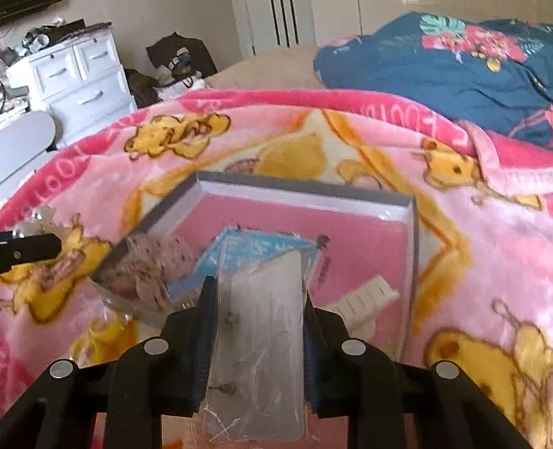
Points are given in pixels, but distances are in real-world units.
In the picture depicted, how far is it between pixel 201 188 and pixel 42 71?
1204 mm

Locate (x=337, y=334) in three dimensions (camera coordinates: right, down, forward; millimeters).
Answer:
(18, 32, 88)

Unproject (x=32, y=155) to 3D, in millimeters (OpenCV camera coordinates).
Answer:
(-998, -275, 994)

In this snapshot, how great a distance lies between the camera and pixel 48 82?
1.021 meters

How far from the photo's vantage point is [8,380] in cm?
20.6

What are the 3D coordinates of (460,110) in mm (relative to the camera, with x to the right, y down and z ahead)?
(326, -192, 460)

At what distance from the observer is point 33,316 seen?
272mm

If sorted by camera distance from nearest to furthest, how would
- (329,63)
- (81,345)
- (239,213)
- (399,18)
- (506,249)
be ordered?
(81,345), (506,249), (239,213), (399,18), (329,63)

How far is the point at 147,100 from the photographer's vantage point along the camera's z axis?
5.014 feet

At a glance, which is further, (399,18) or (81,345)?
(399,18)

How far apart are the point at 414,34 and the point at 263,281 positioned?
656mm

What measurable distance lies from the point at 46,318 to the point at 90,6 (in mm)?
2002

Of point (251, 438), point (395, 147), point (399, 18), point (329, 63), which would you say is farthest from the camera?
point (329, 63)

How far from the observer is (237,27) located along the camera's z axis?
9.849 ft

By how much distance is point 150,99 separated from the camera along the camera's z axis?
1.542 meters

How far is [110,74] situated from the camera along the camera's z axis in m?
1.339

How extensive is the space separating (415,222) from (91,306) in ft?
1.206

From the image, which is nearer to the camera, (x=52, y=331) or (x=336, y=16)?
(x=52, y=331)

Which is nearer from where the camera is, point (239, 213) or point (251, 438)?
point (251, 438)

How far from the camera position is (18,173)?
94.2 cm

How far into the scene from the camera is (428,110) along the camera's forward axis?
47.4cm

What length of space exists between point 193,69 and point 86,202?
1892 mm

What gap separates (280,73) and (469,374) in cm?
108.6
